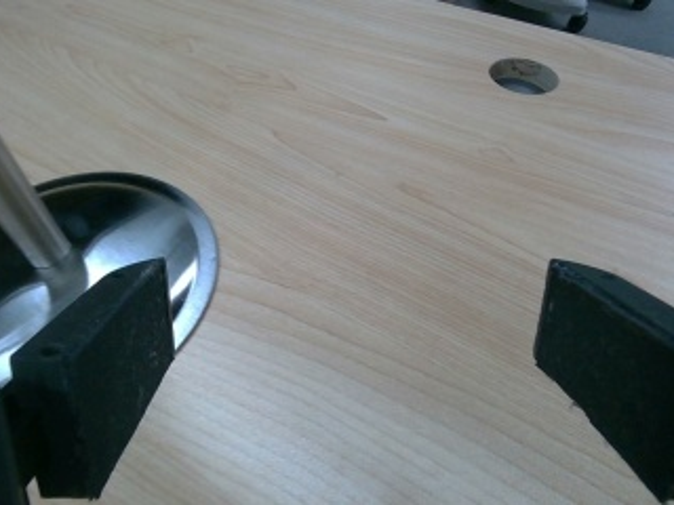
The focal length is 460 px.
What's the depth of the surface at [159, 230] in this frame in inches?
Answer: About 9.2 in
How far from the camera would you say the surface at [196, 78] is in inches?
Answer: About 13.0 in
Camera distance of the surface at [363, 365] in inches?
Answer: About 7.7 in
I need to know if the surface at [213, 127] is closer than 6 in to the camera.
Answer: Nope
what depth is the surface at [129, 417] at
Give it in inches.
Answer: About 3.0 in
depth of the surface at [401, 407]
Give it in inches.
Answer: About 7.3 in
